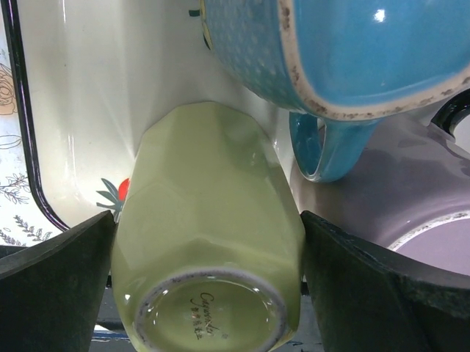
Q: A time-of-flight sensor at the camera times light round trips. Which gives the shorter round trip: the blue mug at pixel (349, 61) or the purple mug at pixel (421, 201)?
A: the blue mug
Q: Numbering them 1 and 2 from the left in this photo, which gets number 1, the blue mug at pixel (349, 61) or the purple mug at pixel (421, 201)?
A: the blue mug
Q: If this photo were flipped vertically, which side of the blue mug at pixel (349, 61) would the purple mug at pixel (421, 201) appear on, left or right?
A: right
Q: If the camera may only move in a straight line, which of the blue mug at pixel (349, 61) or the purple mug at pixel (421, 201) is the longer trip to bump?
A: the purple mug
